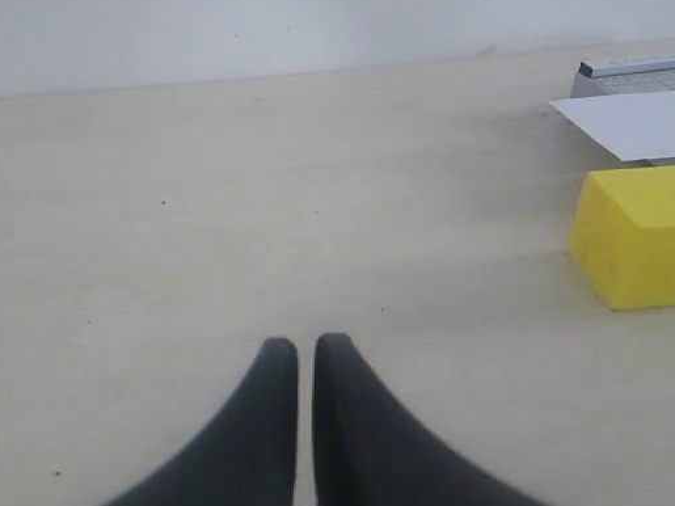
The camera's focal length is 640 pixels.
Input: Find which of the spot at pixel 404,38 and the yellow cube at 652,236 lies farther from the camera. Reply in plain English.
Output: Between the spot at pixel 404,38 and the yellow cube at 652,236, the one lying at greater depth is the spot at pixel 404,38.
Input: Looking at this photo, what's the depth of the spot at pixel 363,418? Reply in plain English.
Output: The spot at pixel 363,418 has a depth from the camera of 8.5 centimeters.
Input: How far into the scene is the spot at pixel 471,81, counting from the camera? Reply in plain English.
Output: The distance from the camera to the spot at pixel 471,81 is 66.0 centimeters.
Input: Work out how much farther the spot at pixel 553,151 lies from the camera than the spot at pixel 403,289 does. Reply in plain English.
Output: Relative to the spot at pixel 403,289, the spot at pixel 553,151 is further back by 14.9 centimeters.
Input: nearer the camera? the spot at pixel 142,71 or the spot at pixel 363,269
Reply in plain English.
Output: Comparing how far the spot at pixel 142,71 and the spot at pixel 363,269 are from the camera, the nearer is the spot at pixel 363,269.
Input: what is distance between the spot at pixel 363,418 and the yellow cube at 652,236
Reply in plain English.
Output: distance from the spot at pixel 363,418 to the yellow cube at 652,236 is roughly 31.5 centimeters
